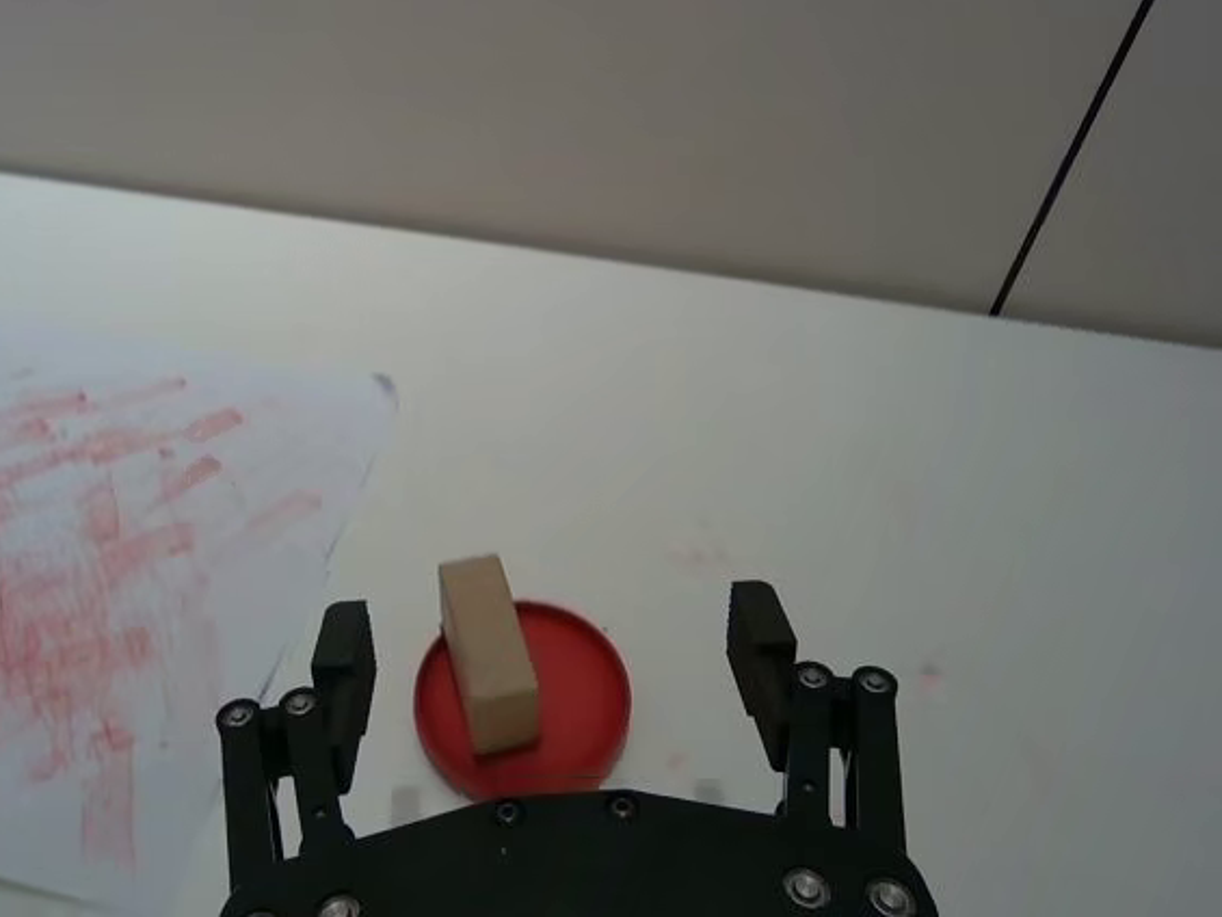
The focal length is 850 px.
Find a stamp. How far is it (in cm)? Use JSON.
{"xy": [487, 649], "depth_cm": 22.7}
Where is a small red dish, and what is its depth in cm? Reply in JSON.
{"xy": [587, 719], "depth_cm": 24.8}
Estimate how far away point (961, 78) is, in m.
0.369
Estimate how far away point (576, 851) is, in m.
0.103
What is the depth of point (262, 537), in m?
0.294
